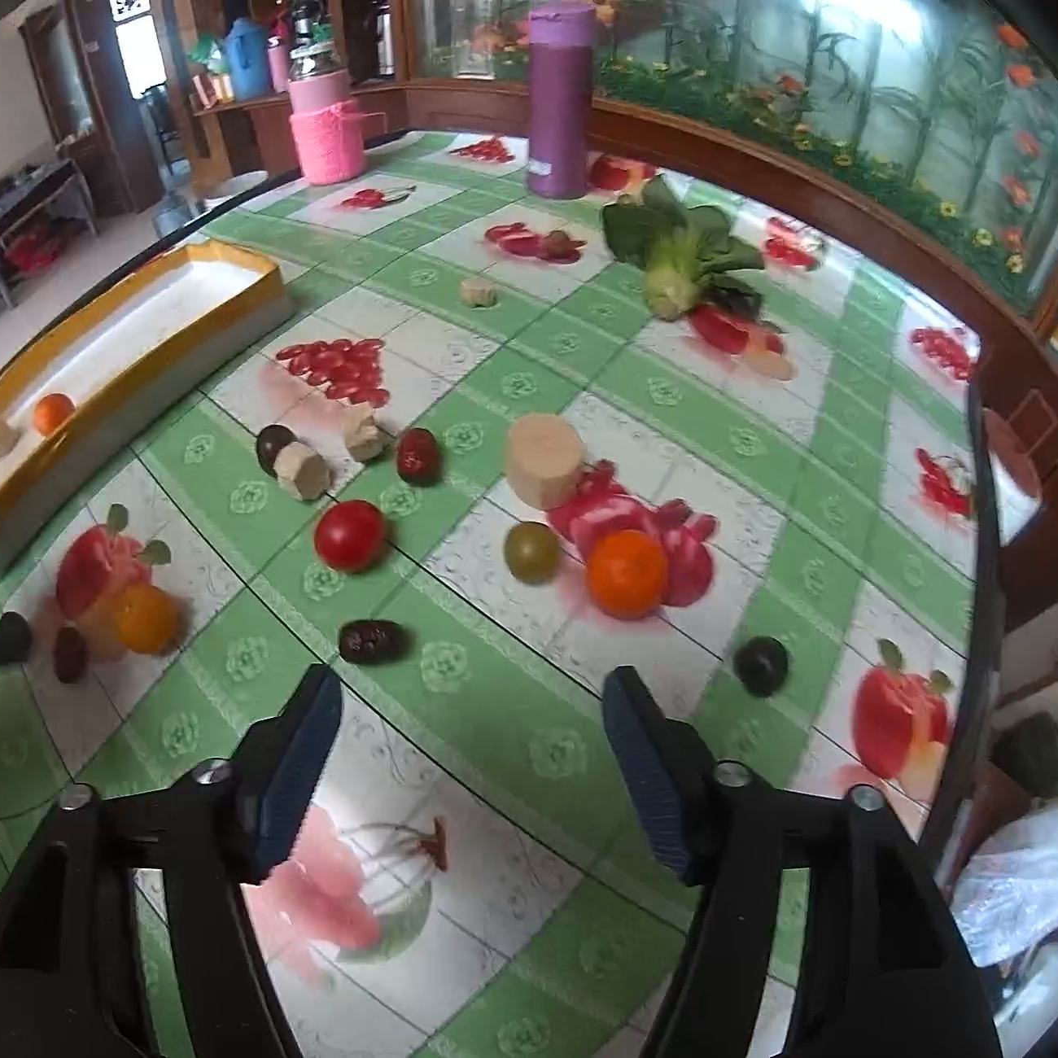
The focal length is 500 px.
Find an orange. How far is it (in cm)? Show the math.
Pixel: (626, 563)
Edges: (627, 530), (627, 619)
Apparent span = 619 - 530 = 89 px
Actual span ~ 3.6 cm
Depth = focal length * actual span / apparent span = 500 * 3.6 / 89 = 20.2 cm
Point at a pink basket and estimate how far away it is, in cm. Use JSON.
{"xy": [328, 137], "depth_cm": 40.5}
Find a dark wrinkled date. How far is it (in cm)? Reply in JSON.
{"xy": [364, 640], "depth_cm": 18.9}
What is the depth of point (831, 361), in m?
0.294
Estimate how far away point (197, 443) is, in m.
0.264
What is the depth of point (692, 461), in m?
0.247
